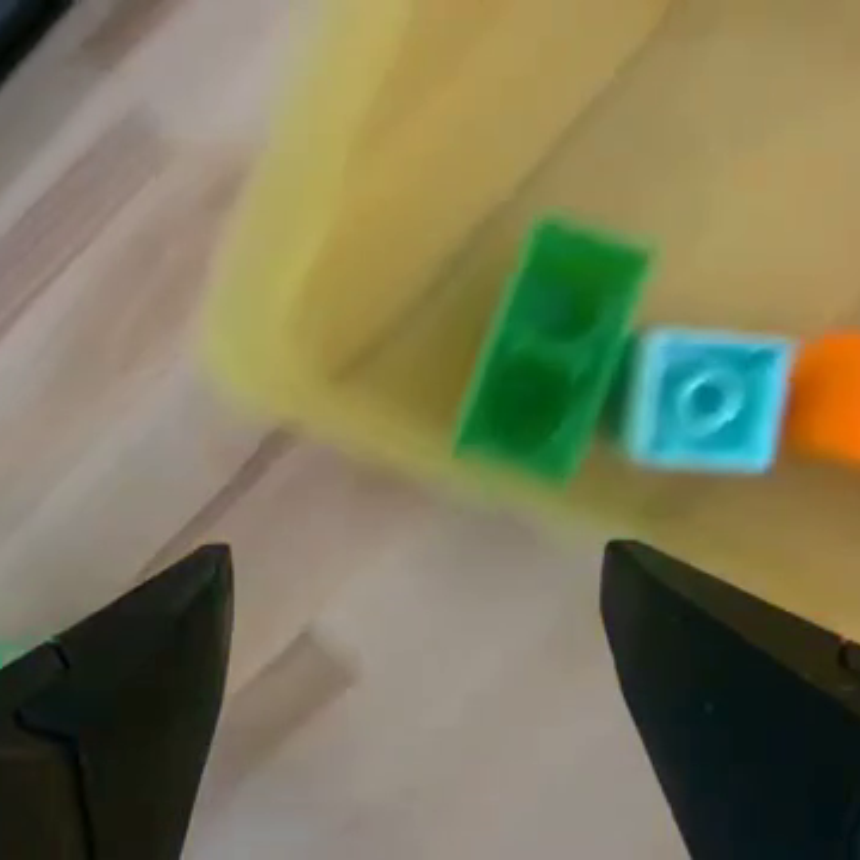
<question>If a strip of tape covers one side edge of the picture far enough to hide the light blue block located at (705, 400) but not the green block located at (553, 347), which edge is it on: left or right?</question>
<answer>Right.</answer>
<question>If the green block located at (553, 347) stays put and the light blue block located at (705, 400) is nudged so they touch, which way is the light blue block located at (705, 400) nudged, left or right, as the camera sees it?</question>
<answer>Left.</answer>
